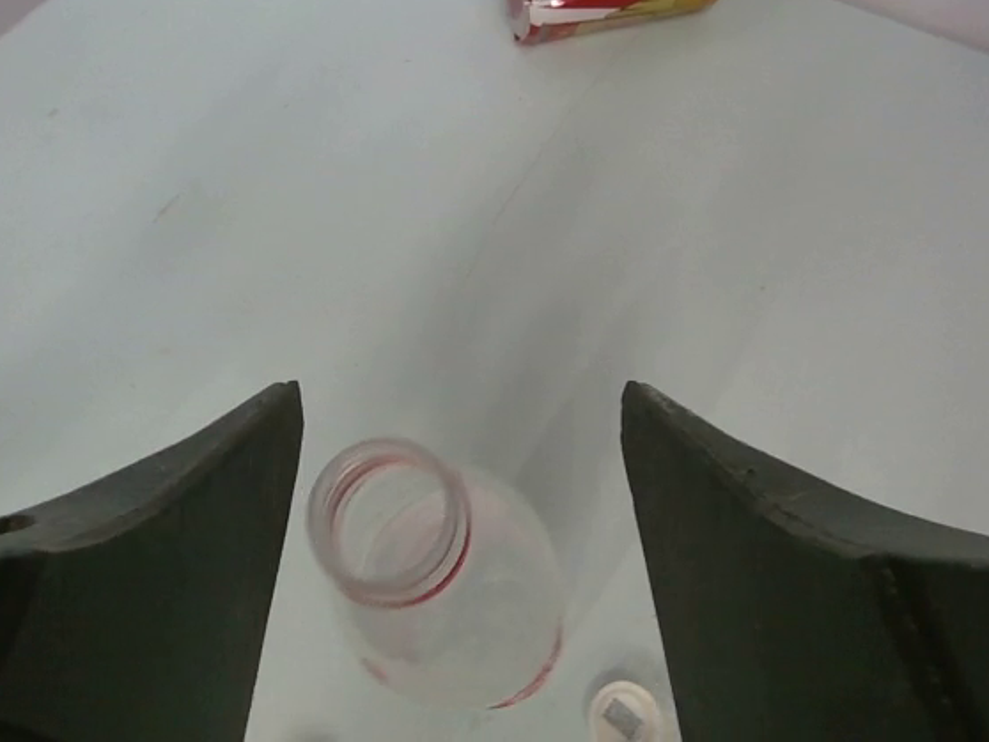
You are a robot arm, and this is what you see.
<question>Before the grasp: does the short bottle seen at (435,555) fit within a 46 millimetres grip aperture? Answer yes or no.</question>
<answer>No</answer>
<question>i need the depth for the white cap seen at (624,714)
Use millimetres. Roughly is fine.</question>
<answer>303 millimetres</answer>
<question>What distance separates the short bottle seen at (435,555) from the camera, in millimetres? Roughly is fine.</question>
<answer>343 millimetres</answer>
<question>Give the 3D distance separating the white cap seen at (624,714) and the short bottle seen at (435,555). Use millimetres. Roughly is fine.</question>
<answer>110 millimetres</answer>
